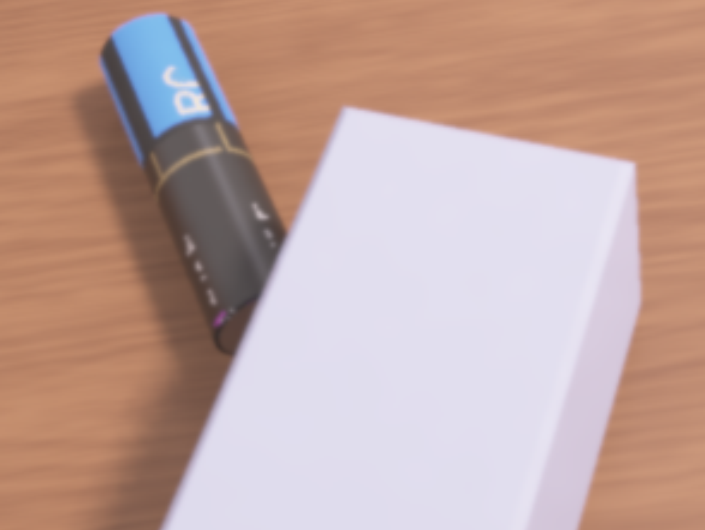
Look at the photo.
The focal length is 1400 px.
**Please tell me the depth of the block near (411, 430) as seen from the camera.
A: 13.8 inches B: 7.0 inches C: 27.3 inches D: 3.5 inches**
B

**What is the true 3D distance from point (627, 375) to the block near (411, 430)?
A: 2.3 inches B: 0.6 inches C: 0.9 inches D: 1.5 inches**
A

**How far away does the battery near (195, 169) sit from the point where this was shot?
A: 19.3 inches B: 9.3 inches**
B

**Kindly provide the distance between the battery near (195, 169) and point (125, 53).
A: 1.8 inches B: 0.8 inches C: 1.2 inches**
C

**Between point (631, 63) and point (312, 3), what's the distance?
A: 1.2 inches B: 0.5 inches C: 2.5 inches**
C

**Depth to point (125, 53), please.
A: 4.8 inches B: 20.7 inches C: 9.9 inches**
C

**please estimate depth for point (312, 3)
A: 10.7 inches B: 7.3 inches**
A

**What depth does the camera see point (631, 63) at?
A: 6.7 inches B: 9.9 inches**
B

